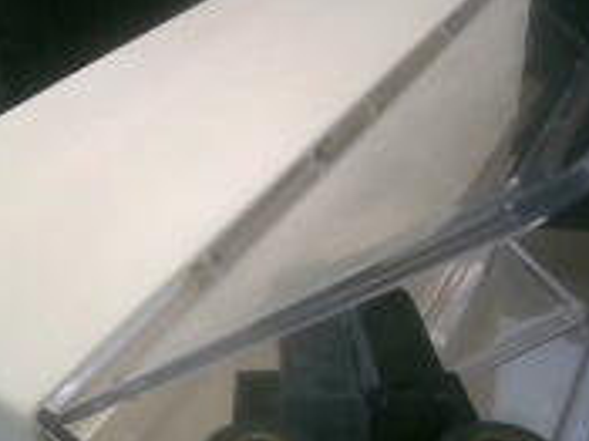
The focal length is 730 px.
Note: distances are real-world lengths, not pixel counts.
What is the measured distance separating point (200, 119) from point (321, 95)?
0.034m

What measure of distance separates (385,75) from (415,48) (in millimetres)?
22

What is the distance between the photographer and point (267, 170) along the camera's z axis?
0.533 feet

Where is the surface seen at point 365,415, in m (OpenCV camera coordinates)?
(0.007, 0.021, 0.077)

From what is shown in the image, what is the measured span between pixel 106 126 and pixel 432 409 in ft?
0.378

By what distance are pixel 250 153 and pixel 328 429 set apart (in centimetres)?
9.9

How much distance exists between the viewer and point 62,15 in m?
1.389

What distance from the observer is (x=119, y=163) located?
158mm

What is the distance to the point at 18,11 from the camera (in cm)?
142.9

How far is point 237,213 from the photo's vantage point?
0.488ft

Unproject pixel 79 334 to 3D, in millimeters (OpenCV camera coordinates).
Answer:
(-35, 18, 114)

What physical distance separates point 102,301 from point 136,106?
0.069 metres

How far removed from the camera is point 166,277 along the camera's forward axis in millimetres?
128

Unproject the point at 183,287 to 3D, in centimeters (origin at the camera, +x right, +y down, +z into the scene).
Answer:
(-2.0, 1.2, 12.8)

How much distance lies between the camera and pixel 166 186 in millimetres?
153

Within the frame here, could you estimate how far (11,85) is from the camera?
5.134 ft

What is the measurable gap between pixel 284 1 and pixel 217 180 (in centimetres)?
9.7

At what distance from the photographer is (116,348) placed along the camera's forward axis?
0.104 meters
